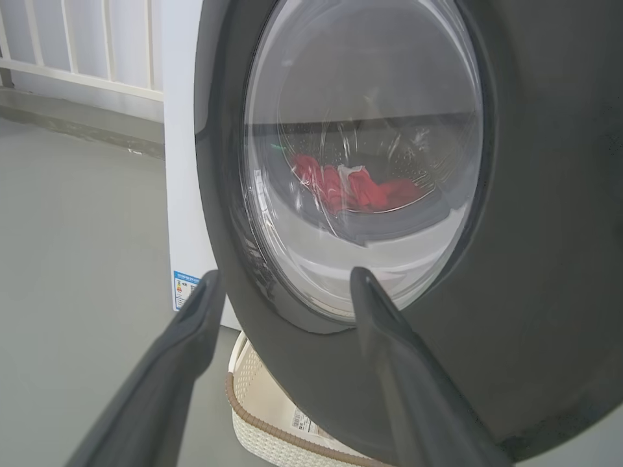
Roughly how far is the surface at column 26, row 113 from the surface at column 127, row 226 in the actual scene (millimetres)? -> The distance from the surface at column 26, row 113 to the surface at column 127, row 226 is 774 millimetres.
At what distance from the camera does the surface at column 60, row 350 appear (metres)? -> The surface at column 60, row 350 sits 0.556 metres from the camera.
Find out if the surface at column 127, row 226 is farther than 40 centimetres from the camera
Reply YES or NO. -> YES.
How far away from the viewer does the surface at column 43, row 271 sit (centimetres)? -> Seen from the camera, the surface at column 43, row 271 lies at a depth of 70.0 centimetres.
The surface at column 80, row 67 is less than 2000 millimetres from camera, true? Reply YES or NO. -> YES.
